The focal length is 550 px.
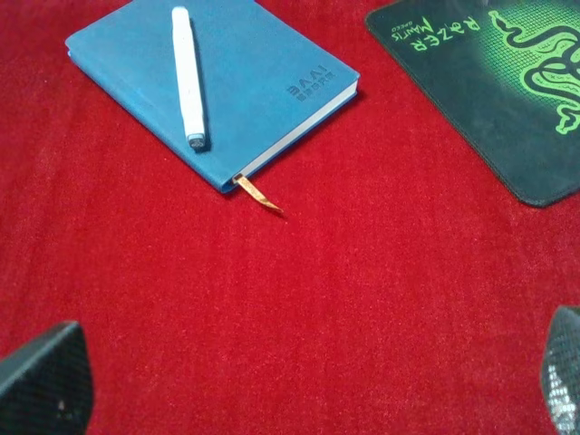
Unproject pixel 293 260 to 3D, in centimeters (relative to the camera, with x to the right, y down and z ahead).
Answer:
(-0.1, 2.8, 38.0)

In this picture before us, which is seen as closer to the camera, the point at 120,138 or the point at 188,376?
the point at 188,376

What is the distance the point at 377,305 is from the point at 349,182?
0.10 m

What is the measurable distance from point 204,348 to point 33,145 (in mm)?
217

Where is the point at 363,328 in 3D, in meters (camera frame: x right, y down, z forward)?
(0.044, 0.069, 0.355)

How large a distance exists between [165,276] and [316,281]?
0.10 meters

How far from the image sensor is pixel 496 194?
1.358 feet

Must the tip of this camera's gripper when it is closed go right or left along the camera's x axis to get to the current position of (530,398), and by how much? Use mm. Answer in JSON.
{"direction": "right", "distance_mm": 40}

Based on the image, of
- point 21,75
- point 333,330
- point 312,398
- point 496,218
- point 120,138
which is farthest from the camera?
point 21,75

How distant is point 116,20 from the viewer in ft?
1.59

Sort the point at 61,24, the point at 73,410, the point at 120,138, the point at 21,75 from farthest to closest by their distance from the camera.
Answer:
the point at 61,24 > the point at 21,75 > the point at 120,138 > the point at 73,410

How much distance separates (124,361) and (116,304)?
0.880 ft

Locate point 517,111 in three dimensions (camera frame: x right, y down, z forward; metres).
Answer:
(0.182, -0.090, 0.454)

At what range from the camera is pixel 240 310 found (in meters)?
0.36

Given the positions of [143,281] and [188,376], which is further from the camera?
[143,281]

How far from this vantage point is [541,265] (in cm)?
38.3

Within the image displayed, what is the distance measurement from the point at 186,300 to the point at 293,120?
0.16m

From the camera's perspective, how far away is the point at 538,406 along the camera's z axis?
0.10 metres

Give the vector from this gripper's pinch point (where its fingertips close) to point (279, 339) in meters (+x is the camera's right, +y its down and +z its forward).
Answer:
(-0.013, 0.045, 0.226)

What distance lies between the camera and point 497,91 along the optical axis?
0.47 meters

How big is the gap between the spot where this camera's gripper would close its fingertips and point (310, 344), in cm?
23.0

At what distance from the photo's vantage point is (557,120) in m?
0.45

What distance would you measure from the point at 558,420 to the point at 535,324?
28.9cm

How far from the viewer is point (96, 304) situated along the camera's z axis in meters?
0.36

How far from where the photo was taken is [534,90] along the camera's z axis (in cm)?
46.6

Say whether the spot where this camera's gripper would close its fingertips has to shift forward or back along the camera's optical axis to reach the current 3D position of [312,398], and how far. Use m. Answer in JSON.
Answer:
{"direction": "forward", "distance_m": 0.207}

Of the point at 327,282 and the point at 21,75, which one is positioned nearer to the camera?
the point at 327,282
